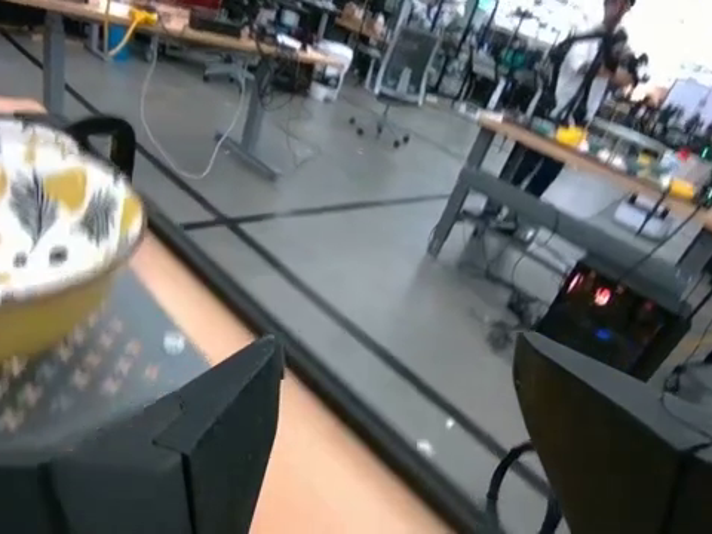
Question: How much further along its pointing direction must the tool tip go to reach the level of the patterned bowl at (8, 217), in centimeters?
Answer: 10.2 cm

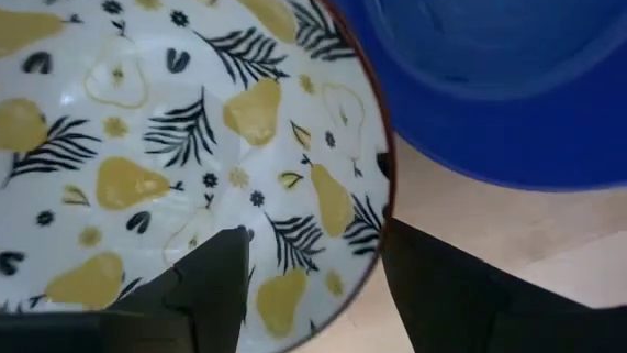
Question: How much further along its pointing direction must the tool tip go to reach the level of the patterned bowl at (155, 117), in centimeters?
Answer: 2.8 cm

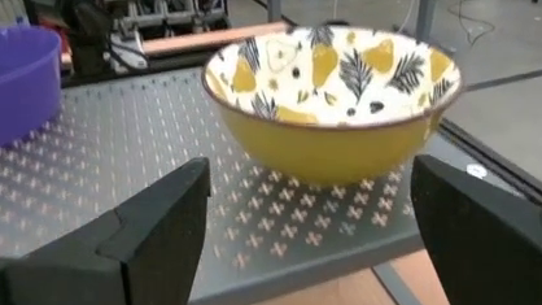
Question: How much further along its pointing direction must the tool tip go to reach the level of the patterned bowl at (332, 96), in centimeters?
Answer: 14.2 cm

